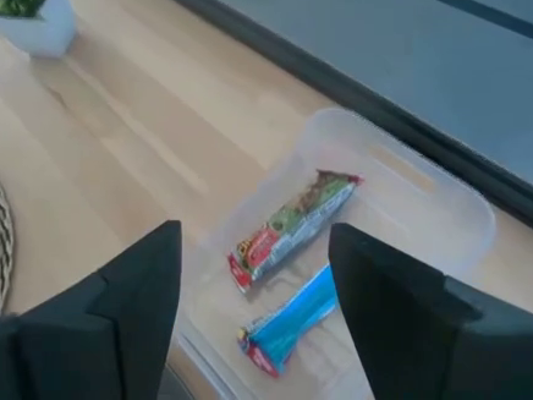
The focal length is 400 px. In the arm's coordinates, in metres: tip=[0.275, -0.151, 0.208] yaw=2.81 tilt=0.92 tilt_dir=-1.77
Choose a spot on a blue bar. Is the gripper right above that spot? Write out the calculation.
Blue bar: at (291, 319)
Spot straight below the gripper: (278, 356)
Gap right in the picture: about 0.011 m
Gap up in the picture: about 0.025 m
Picture right, in the arm's axes = (cos(yaw), sin(yaw)) = (cos(2.81), sin(2.81)) = (-0.946, 0.326)
Picture up, in the arm's axes = (-sin(yaw), cos(yaw)) = (-0.326, -0.946)
Move = gap right * picture right + gap up * picture up = 0.011 * (-0.946, 0.326) + 0.025 * (-0.326, -0.946) = (-0.019, -0.020) m
Target = tip + move = (0.275, -0.151) + (-0.019, -0.020) = (0.256, -0.171) m
Length of the move = sqrt((-0.019)^2 + (-0.020)^2) = 0.028 m
Lined up (within 0.02 m)? 0.028 >= 0.02, so no
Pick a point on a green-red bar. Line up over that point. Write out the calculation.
Green-red bar: at (297, 229)
Spot straight below the gripper: (278, 356)
Gap right in the picture: about 0.022 m
Gap up in the picture: about 0.089 m
Picture right, in the arm's axes = (cos(yaw), sin(yaw)) = (cos(2.81), sin(2.81)) = (-0.946, 0.326)
Picture up, in the arm's axes = (-sin(yaw), cos(yaw)) = (-0.326, -0.946)
Move = gap right * picture right + gap up * picture up = 0.022 * (-0.946, 0.326) + 0.089 * (-0.326, -0.946) = (-0.050, -0.077) m
Target = tip + move = (0.275, -0.151) + (-0.050, -0.077) = (0.225, -0.228) m
Length of the move = sqrt((-0.050)^2 + (-0.077)^2) = 0.092 m
Lined up to begin with (within 0.02 m)? 0.092 >= 0.02, so no
